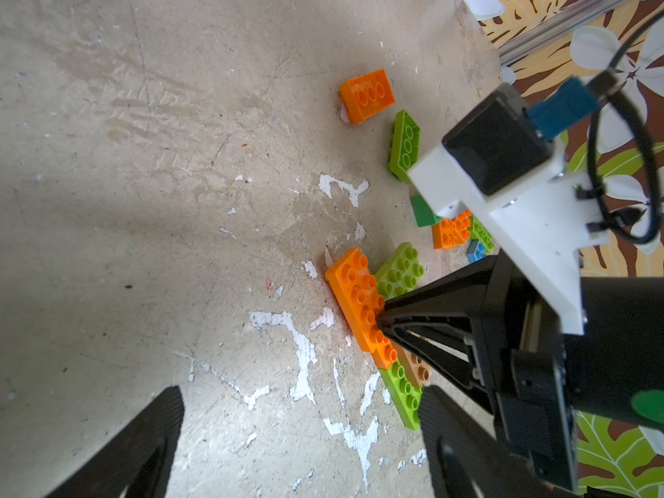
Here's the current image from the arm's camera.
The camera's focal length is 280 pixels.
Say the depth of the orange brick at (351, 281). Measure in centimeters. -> about 18.9 cm
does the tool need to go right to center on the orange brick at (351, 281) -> yes
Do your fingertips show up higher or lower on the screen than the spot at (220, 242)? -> lower
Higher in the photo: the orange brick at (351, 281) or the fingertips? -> the orange brick at (351, 281)
